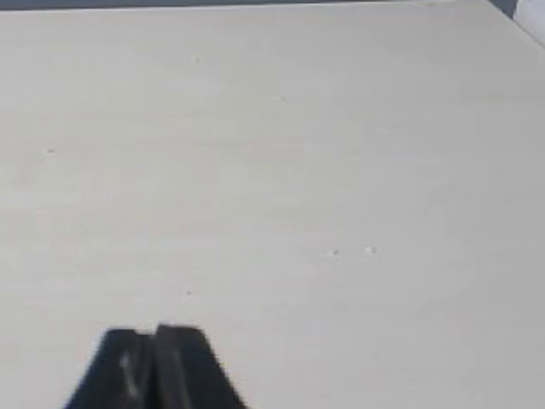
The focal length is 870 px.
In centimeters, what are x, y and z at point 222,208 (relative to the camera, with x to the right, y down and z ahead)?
(-2.6, 0.2, 45.9)

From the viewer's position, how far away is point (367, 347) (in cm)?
38.7

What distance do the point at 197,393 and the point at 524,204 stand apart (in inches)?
16.55

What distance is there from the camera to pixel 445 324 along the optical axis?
0.405m

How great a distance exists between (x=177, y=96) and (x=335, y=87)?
4.17 inches

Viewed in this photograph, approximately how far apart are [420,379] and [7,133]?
27.2 centimetres

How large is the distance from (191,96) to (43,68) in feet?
0.346

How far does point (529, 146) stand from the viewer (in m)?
0.544

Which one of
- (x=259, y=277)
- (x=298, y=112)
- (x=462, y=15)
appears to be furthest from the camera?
(x=462, y=15)

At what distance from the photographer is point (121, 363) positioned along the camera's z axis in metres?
0.102

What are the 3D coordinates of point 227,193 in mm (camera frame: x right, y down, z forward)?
(-24, -6, 470)

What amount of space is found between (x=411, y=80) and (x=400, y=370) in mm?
275

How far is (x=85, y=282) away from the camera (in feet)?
1.311

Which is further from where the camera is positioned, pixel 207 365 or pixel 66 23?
pixel 66 23

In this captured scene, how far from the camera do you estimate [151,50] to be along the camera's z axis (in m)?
0.608

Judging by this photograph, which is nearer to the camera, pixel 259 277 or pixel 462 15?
pixel 259 277

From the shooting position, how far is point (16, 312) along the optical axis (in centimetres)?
37.8

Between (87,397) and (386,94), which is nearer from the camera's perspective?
(87,397)

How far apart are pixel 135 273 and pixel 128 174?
85 mm

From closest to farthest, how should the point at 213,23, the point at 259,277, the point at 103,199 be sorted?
the point at 259,277
the point at 103,199
the point at 213,23

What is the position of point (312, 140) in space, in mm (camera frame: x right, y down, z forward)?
(24, -38, 526)

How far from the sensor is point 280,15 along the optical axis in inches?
26.66

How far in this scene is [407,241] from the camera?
0.454 meters
